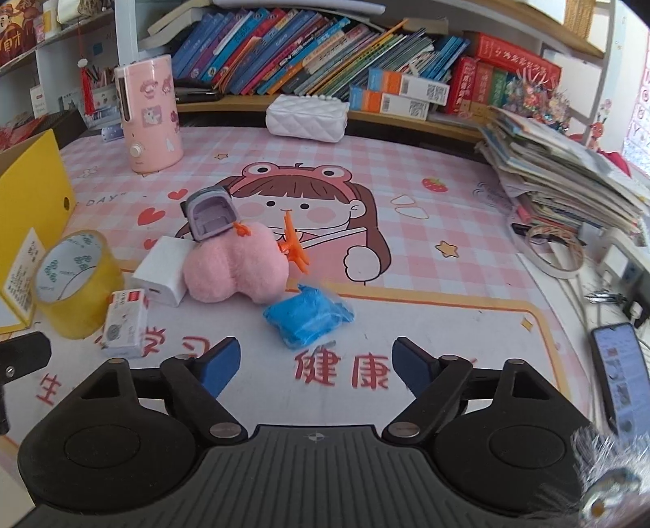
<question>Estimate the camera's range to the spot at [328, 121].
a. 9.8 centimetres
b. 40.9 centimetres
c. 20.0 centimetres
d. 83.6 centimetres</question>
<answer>b</answer>
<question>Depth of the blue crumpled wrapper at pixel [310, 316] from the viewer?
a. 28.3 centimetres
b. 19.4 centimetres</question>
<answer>b</answer>
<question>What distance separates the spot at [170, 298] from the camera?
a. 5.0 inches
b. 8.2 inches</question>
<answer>b</answer>
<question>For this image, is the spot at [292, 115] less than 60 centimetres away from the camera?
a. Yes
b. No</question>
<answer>a</answer>
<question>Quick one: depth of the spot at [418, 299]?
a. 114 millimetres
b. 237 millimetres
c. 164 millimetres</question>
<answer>b</answer>
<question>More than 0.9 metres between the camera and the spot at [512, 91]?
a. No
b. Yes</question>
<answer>a</answer>
